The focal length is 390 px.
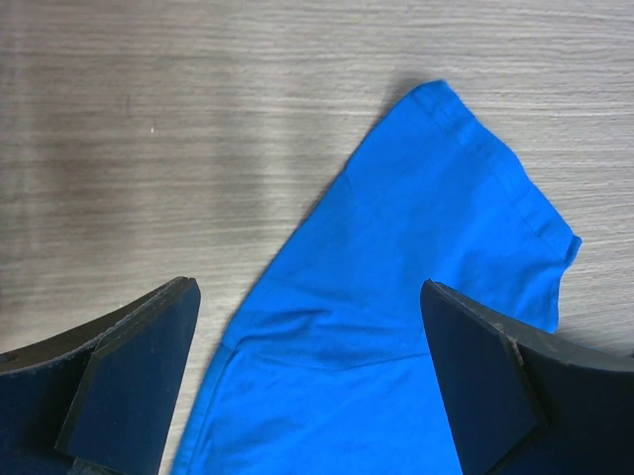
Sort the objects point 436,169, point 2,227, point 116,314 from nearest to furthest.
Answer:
point 116,314
point 2,227
point 436,169

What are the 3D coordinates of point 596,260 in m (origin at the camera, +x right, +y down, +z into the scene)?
(0.207, 0.016, 0.286)

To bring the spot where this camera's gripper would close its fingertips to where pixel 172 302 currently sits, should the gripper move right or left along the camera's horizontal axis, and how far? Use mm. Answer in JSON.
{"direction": "left", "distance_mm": 42}

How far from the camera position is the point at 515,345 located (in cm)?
8.2

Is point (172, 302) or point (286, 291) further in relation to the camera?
point (286, 291)

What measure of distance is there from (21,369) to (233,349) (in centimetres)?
17.9

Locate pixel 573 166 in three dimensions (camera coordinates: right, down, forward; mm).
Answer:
(177, -51, 267)

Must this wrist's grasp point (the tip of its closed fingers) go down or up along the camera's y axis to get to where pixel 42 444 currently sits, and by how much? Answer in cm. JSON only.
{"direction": "down", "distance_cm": 1.7}

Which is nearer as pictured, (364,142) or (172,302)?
(172,302)

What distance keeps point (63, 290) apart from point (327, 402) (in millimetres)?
170

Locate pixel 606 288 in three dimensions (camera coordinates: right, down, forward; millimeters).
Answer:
(220, 37, 292)

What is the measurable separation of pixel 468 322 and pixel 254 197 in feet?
0.492

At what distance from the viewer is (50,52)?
0.626 feet

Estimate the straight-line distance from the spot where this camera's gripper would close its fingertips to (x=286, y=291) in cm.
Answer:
8.7

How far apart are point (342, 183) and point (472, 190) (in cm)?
8.7

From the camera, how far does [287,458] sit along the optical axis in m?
0.251

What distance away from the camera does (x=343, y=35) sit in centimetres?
22.0

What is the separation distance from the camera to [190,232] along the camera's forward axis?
0.720 feet

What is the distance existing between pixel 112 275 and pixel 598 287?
335mm

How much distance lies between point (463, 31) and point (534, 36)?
51 millimetres

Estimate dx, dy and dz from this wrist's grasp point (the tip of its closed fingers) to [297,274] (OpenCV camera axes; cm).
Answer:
(-0.9, 0.3, 8.6)

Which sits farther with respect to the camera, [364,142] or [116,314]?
[364,142]

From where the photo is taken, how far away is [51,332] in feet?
0.697

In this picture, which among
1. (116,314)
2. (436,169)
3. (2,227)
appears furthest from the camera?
(436,169)

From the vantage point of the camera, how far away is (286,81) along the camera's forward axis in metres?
0.217

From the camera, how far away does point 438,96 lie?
0.233 meters

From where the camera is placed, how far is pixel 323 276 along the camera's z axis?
239mm
